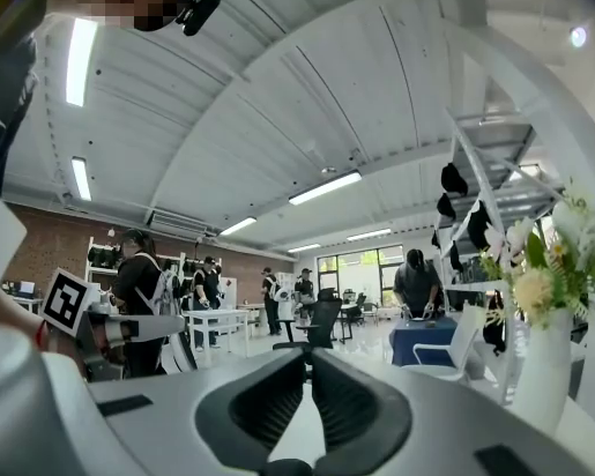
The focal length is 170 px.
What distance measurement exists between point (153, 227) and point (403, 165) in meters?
5.393

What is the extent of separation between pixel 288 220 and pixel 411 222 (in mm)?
3440

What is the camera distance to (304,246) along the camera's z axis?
5.075 meters

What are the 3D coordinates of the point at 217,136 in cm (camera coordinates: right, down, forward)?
(-103.0, -131.5, 205.8)

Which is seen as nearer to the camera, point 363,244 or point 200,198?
point 200,198

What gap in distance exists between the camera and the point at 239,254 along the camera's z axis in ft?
16.697

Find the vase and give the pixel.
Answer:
(547, 382)

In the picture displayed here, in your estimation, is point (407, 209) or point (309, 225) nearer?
point (407, 209)

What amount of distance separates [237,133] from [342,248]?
3.906 meters

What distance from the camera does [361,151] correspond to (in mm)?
2336

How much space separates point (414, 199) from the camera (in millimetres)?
3447

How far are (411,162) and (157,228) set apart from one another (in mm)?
5466

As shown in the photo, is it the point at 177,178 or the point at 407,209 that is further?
the point at 407,209

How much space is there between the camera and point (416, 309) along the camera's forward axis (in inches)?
68.07

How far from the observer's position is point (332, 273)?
4875mm

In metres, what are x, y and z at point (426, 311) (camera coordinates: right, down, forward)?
(1.453, 0.795, 1.543)

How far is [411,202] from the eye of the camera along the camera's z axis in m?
3.591

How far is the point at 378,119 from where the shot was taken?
1.801 meters
